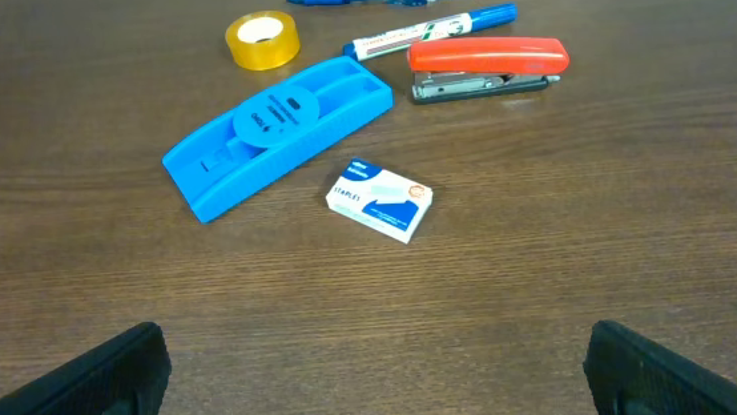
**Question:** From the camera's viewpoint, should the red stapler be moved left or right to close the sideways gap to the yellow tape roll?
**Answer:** Left

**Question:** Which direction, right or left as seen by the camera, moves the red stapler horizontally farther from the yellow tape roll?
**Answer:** Right

